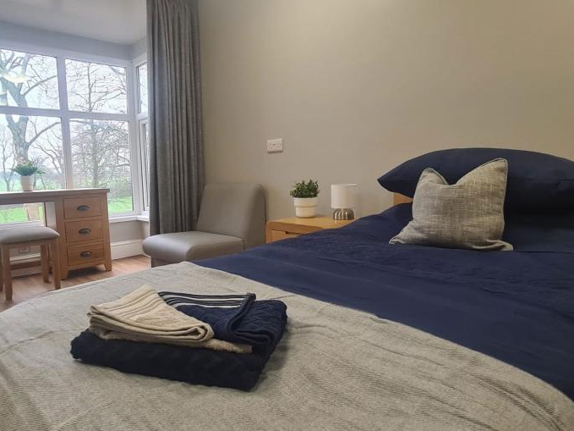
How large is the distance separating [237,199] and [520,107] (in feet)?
7.06

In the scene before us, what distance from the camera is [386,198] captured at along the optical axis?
2.55 metres

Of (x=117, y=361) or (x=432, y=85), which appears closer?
(x=117, y=361)

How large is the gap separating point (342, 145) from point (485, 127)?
3.09 ft

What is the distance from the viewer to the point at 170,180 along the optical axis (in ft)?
12.1

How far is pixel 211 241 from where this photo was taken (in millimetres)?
2962

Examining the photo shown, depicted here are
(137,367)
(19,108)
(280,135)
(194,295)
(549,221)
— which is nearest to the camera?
(137,367)

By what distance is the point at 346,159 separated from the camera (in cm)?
277

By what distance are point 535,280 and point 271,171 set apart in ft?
7.91

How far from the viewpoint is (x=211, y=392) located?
638 mm

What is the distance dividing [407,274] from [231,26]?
3079 millimetres

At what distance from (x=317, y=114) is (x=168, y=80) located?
1586mm

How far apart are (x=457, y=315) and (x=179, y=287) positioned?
2.46 ft

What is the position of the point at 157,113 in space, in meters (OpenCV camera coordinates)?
(-1.19, -0.93, 3.59)

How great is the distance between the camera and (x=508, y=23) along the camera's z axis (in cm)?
197

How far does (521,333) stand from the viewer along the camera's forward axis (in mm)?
789

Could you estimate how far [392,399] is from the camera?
598 millimetres

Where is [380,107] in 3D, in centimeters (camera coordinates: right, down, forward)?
(60, -69, 252)

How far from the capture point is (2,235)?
9.89ft

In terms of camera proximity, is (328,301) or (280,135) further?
(280,135)

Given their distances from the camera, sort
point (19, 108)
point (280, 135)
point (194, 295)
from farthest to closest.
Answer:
point (19, 108)
point (280, 135)
point (194, 295)

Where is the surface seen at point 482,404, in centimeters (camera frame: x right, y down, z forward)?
(28, 27, 58)
